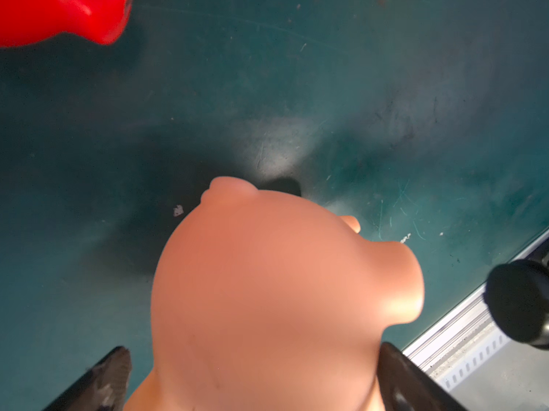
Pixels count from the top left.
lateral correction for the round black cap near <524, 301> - Right by 12.4 cm
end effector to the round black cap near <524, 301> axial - 1.7 cm
